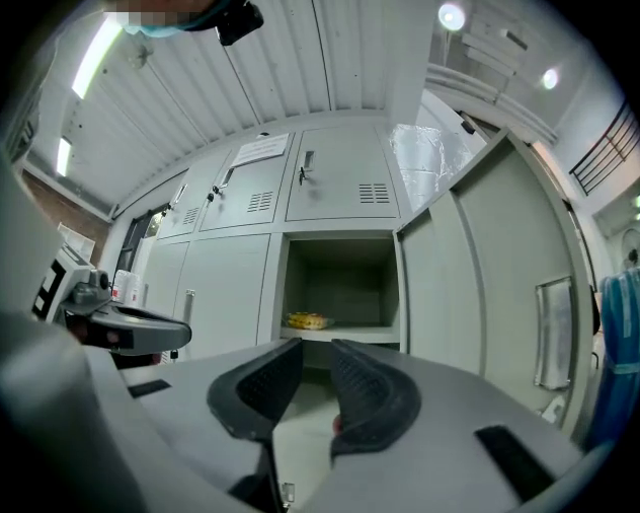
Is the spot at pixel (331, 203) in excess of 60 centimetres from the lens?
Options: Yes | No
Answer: No
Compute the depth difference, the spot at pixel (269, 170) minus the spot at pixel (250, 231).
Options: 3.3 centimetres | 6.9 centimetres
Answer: 6.9 centimetres
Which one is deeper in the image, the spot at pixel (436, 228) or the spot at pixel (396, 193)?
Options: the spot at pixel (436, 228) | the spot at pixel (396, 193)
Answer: the spot at pixel (396, 193)
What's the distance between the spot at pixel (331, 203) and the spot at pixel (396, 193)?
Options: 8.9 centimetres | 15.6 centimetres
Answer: 15.6 centimetres
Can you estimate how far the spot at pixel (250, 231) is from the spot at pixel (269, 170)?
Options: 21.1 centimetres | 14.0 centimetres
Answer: 21.1 centimetres
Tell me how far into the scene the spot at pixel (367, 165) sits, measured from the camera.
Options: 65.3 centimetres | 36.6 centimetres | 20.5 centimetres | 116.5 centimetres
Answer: 36.6 centimetres
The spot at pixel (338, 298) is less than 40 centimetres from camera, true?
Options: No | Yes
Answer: No
